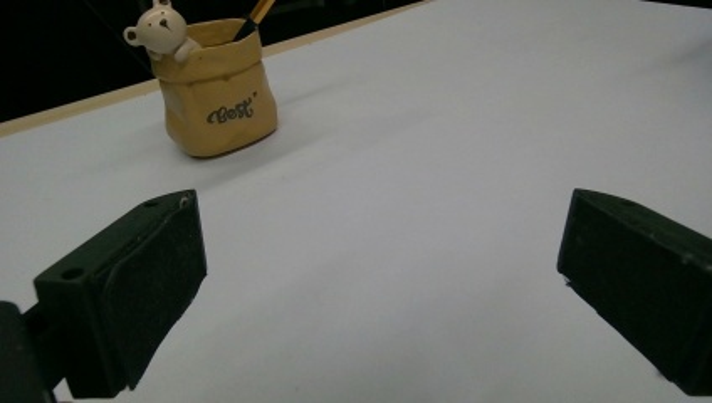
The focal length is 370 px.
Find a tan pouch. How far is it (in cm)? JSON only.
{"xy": [219, 98], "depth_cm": 24.7}
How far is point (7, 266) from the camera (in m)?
0.205
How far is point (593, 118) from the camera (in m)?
0.277
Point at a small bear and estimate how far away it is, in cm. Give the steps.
Position in the image: (158, 32)
Edges: (147, 52), (182, 18)
Size in pixels = sqrt((182 - 147)^2 + (52 - 18)^2) = 49 px
Actual size ≈ 2.9 cm
Depth = focal length * actual size / size in pixels = 370 * 2.9 / 49 = 21.9 cm
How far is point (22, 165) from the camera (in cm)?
28.6
